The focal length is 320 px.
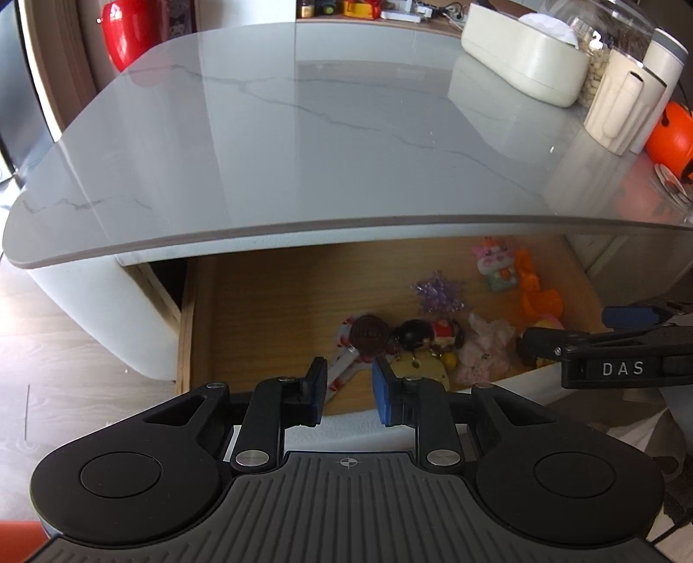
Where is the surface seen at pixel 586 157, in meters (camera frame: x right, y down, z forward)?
(0.262, -0.140, 0.261)

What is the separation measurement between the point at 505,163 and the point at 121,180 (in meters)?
0.283

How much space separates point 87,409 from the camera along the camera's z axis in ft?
1.364

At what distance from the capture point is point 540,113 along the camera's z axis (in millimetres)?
308

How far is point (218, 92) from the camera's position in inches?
9.96

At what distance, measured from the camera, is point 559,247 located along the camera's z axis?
32.3cm

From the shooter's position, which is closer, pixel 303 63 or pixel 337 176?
pixel 337 176

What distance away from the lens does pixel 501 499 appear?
1.77 inches

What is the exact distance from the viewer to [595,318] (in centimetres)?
27.4

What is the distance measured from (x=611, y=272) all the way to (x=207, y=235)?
424mm

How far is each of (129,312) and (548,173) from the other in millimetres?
352

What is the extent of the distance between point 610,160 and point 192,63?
21.46 inches

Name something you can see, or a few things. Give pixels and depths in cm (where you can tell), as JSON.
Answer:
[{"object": "open drawer", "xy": [260, 299]}, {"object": "cream box", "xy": [524, 65], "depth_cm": 30.8}]

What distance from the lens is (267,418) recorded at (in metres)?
0.076

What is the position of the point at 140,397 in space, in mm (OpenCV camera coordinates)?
(-350, 189, 448)

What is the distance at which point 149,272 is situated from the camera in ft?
0.621

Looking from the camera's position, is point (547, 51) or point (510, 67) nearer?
point (547, 51)

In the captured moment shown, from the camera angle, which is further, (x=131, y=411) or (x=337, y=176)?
(x=131, y=411)
